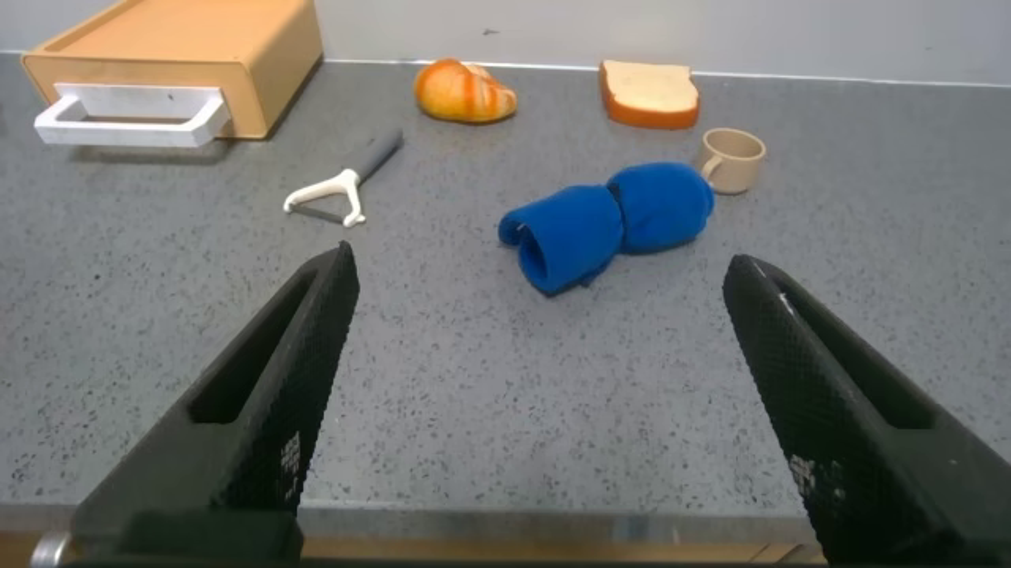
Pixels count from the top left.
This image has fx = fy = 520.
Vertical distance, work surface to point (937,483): 7.7in.
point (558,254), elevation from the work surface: 1.5in.
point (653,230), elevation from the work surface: 1.0in.
